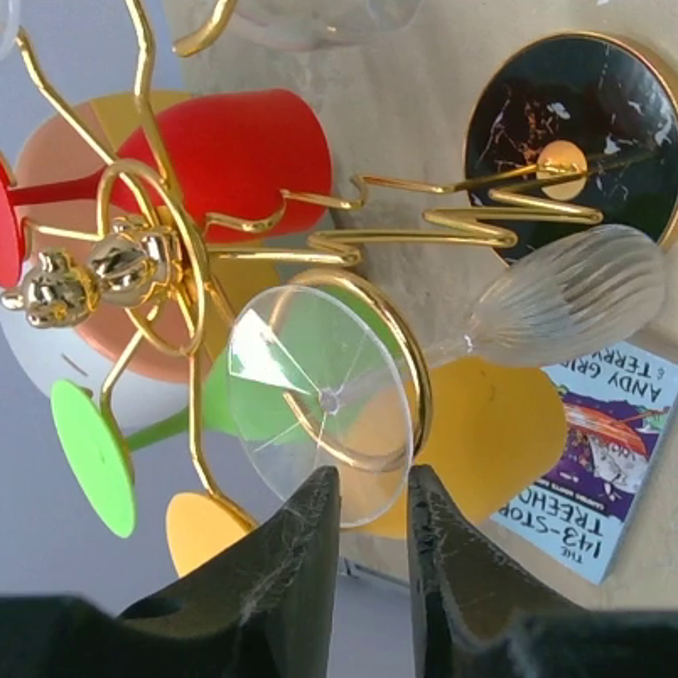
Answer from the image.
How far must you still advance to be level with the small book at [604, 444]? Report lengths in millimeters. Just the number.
185
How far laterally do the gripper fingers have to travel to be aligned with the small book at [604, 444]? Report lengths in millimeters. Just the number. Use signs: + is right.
143
